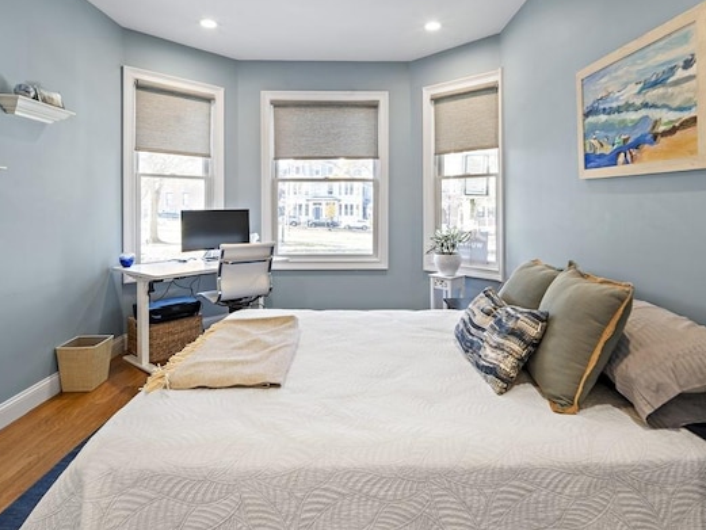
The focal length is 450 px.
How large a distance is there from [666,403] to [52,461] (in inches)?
106

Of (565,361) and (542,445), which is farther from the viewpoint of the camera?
(565,361)

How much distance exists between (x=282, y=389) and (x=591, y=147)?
1998mm

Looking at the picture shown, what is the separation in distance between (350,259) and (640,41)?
3.14 m

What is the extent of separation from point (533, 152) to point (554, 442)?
249 centimetres

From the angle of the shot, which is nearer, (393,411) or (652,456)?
(652,456)

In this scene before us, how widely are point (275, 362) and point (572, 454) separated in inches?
42.8

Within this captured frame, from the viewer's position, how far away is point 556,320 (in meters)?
1.58

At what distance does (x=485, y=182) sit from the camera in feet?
13.3

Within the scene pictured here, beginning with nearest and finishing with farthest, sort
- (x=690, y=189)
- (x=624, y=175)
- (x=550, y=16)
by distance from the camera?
(x=690, y=189), (x=624, y=175), (x=550, y=16)

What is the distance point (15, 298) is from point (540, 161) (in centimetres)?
347

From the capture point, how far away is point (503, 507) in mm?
1117

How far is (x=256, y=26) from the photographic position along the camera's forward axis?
149 inches

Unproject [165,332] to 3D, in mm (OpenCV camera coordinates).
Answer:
(-1502, 545, 3720)

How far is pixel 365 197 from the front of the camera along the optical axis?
4679mm

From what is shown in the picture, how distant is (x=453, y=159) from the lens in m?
4.29

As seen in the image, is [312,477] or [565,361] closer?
[312,477]

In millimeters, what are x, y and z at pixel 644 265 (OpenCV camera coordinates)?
(1302, 0, 1985)

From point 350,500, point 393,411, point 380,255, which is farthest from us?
point 380,255

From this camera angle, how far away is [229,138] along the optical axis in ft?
14.8

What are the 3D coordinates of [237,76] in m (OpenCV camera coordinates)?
(-1.14, -1.88, 4.56)

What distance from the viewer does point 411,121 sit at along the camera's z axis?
14.7 feet

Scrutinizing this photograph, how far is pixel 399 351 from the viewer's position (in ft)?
6.59
